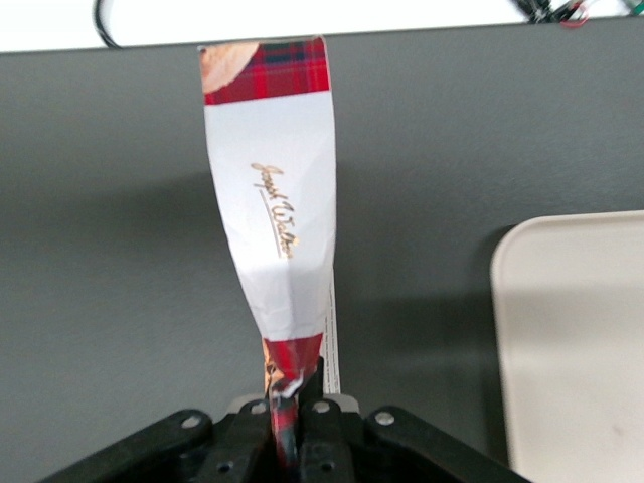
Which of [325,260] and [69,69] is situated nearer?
[325,260]

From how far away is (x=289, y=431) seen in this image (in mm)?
115

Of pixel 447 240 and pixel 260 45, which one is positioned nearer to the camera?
pixel 260 45

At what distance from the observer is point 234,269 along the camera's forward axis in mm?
246

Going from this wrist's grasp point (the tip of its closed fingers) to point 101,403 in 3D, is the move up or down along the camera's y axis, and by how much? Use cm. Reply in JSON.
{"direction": "down", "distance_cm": 4.4}

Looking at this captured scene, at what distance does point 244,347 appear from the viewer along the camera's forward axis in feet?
0.79

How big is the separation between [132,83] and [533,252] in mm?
283

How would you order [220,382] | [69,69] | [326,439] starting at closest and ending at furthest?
[326,439] → [220,382] → [69,69]

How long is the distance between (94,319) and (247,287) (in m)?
0.18

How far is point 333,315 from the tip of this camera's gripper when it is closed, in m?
0.08

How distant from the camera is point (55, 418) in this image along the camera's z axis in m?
0.24

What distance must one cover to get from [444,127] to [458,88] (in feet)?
0.10

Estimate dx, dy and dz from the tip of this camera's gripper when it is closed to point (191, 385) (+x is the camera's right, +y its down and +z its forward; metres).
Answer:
(-0.070, 0.033, 0.076)

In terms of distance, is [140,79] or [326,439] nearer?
[326,439]

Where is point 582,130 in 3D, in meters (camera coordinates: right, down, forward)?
(0.168, -0.076, 0.253)

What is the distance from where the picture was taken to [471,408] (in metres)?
0.24

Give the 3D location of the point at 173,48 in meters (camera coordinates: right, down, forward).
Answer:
(-0.102, -0.133, 0.261)

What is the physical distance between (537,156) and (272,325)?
22.4 cm

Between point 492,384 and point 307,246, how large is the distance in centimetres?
19.1

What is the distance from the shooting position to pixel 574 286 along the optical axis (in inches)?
9.50

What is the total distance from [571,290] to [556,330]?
0.087 feet

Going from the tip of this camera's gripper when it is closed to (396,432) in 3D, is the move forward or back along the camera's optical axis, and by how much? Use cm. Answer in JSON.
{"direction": "back", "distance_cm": 6.1}

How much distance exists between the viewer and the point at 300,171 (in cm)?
10.6

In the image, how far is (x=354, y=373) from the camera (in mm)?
240

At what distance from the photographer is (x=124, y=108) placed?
0.843 feet

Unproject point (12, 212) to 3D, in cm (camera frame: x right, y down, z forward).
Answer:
(-20.2, -2.2, 25.1)

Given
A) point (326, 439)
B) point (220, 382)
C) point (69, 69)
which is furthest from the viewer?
point (69, 69)
